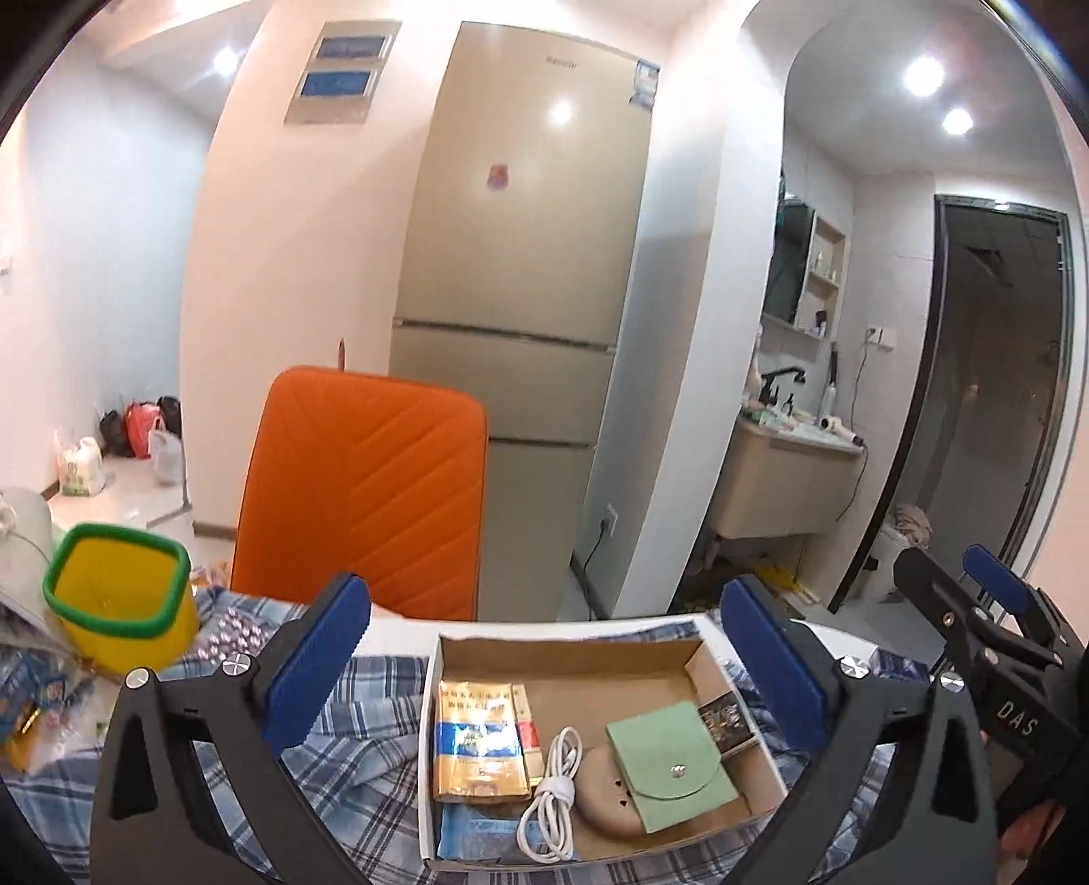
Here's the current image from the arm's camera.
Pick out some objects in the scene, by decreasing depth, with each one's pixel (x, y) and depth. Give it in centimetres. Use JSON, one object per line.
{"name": "bathroom sink cabinet", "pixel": [772, 483], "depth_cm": 131.6}
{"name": "beige refrigerator", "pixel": [518, 253], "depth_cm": 82.7}
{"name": "orange chair", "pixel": [380, 480], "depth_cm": 52.0}
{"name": "open cardboard box", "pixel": [585, 685], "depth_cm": 31.5}
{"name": "green snap pouch", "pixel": [668, 759], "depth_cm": 22.4}
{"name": "brown round case", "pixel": [604, 798], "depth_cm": 20.3}
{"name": "gold blue packet", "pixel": [479, 758], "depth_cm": 20.0}
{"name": "white coiled cable", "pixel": [552, 803], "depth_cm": 18.2}

